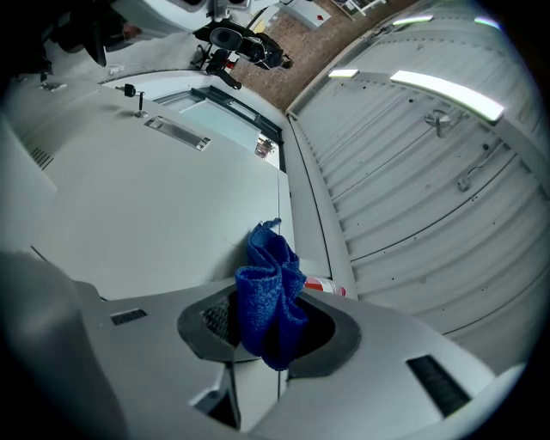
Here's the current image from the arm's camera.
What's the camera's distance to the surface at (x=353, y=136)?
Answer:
About 1422 mm from the camera.
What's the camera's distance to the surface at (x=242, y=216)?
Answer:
About 159 mm from the camera.
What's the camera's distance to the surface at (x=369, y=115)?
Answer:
About 1255 mm from the camera.
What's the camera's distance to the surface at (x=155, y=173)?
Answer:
About 110 mm from the camera.
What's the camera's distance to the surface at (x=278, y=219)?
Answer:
About 198 mm from the camera.
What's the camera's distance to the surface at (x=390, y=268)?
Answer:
About 735 mm from the camera.
